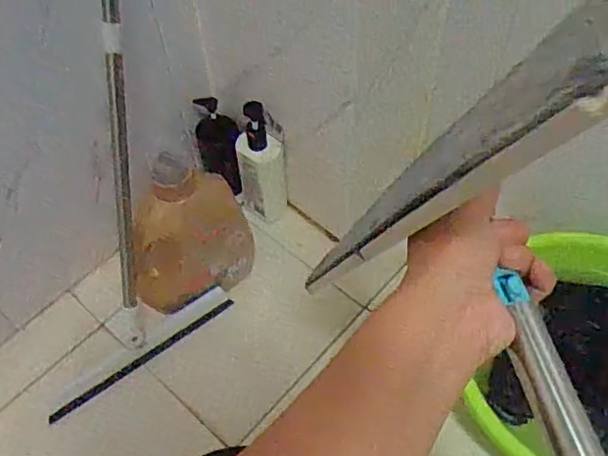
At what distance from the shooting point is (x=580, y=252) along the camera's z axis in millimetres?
775

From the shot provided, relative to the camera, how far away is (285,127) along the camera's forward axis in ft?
2.979

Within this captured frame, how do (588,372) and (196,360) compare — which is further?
(196,360)

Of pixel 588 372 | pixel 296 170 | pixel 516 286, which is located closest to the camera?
pixel 516 286

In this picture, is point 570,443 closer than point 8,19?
Yes

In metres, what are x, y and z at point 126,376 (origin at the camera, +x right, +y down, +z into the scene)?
(-0.253, 0.211, 0.840)

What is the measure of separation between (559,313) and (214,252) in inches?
19.18

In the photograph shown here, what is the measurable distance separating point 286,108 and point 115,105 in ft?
0.956

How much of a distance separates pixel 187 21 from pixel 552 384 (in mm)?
713

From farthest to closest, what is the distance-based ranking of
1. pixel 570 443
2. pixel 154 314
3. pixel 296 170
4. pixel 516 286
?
pixel 296 170 > pixel 154 314 > pixel 516 286 > pixel 570 443

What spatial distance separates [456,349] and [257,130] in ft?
2.120

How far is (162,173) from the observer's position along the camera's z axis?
0.765m

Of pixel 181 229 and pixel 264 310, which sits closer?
pixel 181 229

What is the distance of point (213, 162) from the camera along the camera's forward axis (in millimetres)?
968

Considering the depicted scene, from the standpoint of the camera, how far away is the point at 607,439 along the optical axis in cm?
73.9

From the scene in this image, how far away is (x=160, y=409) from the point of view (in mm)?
876

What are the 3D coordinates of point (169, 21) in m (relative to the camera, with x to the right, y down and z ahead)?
(-0.187, -0.289, 0.821)

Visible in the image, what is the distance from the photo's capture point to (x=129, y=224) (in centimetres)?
76.9

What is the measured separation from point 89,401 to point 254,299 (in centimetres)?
28.2

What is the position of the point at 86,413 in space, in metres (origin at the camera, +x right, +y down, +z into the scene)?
(-0.303, 0.259, 0.822)

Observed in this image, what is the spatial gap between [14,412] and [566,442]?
27.63 inches

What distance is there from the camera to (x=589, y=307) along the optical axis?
779mm

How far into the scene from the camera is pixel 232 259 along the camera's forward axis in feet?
2.952
